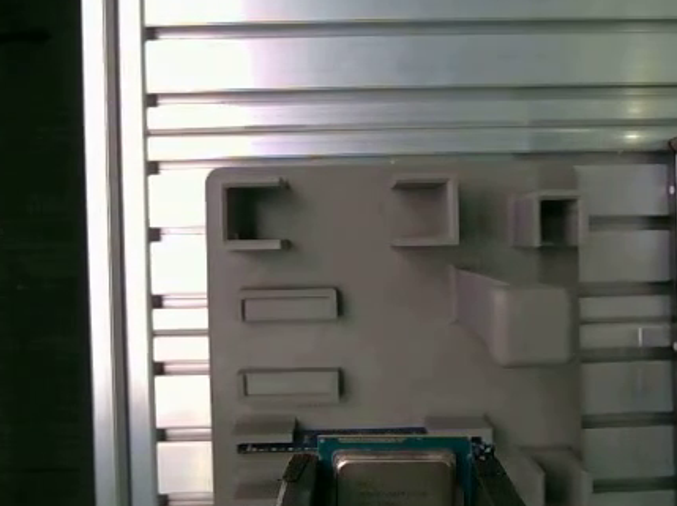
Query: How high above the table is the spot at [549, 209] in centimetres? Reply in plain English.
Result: Its height is 2.0 centimeters.
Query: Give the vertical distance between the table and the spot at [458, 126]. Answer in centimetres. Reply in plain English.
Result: Its height is 0.0 centimeters.
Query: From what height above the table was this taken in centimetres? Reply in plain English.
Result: It's 37.2 centimeters up.
